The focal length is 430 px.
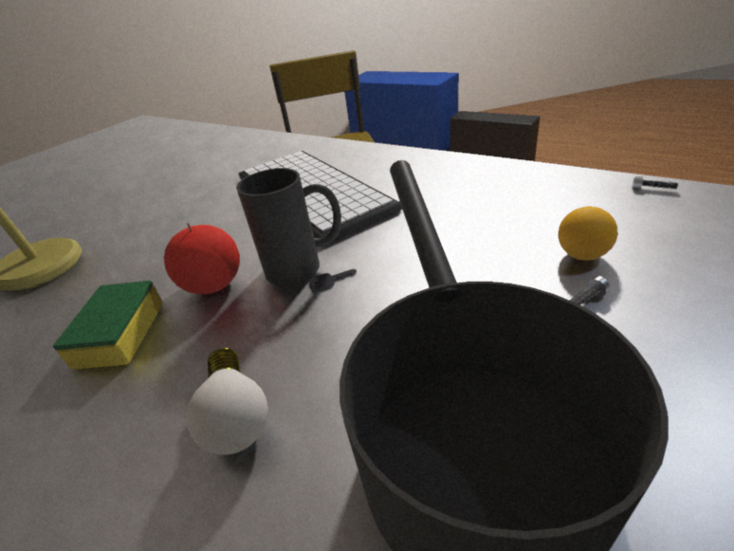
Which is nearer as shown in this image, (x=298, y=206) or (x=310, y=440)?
(x=310, y=440)

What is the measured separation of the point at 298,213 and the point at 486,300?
0.226 metres

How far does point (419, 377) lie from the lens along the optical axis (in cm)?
35.1

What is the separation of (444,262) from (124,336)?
0.313m

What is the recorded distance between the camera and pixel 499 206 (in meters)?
0.577

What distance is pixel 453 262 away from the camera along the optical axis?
19.24 inches

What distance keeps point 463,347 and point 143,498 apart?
260 millimetres

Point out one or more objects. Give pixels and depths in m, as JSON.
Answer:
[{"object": "ball", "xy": [587, 232], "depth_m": 0.428}, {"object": "pot", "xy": [497, 416], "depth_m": 0.321}, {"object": "bolt", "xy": [653, 183], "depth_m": 0.557}, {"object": "mug", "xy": [284, 223], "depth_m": 0.445}]

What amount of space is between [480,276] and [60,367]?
0.439 meters

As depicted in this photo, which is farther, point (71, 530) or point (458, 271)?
point (458, 271)

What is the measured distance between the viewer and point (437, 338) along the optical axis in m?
0.334

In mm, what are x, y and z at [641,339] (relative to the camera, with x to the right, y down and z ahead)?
(234, 55, 368)

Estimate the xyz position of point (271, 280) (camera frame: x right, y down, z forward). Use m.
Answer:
(-0.110, 0.005, 0.493)

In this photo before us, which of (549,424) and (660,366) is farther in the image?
(660,366)

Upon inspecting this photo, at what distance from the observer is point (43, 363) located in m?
0.433

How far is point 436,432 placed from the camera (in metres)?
0.316

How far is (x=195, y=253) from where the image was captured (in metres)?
0.448

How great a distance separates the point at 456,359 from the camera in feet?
1.150
